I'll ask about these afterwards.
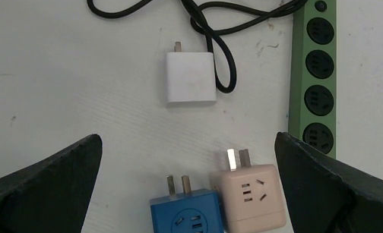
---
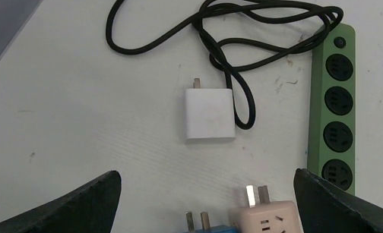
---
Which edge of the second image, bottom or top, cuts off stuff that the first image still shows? bottom
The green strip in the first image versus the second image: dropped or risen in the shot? risen
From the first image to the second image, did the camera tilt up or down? up
